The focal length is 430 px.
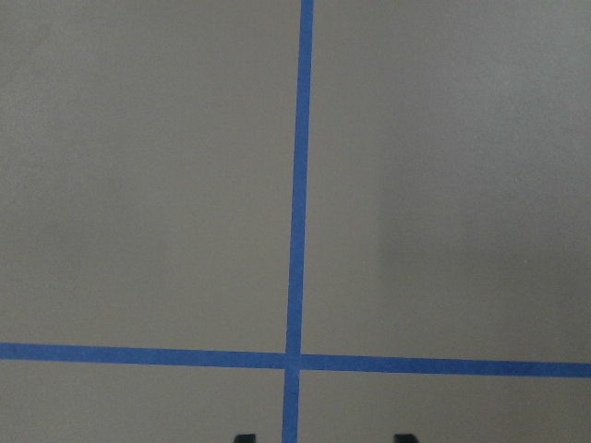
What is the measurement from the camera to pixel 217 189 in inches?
11.90

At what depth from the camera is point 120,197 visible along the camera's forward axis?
296mm

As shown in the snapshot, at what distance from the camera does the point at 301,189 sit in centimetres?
30.7

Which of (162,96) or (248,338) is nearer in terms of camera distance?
(248,338)

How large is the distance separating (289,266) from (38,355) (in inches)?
6.74

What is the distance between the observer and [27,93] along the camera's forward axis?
0.304 metres

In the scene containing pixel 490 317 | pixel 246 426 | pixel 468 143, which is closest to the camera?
pixel 246 426

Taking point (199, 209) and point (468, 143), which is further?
point (468, 143)

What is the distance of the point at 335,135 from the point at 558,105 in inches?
7.16

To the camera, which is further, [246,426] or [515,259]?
[515,259]

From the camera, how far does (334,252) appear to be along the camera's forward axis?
0.987 feet

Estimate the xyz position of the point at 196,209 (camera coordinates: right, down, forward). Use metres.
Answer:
(-0.069, -0.010, 0.299)

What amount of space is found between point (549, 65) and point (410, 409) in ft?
0.947

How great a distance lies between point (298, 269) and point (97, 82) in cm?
19.8

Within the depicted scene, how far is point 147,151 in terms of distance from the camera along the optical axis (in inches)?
11.94

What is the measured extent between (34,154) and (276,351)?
0.705ft

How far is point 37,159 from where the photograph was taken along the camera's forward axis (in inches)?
11.66

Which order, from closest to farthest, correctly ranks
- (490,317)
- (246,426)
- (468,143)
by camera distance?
(246,426) → (490,317) → (468,143)

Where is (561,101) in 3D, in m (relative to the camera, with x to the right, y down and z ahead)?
(0.212, -0.097, 0.339)

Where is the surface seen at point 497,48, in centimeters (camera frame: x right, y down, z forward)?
(16.2, -14.0, 34.3)

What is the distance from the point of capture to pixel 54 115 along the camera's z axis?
0.303 metres

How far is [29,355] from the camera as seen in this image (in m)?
0.273
